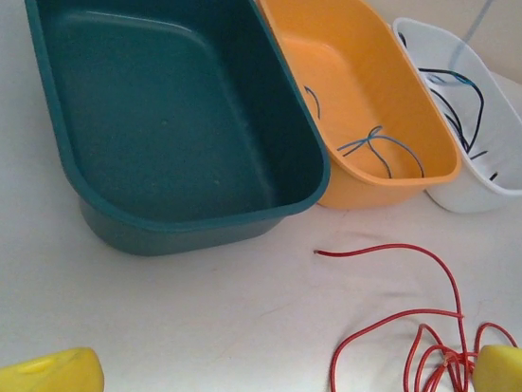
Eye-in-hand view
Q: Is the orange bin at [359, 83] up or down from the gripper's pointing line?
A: up
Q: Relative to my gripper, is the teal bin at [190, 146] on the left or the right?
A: left
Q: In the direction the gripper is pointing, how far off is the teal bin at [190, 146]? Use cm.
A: roughly 21.9cm
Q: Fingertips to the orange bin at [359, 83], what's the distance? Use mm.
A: roughly 403mm
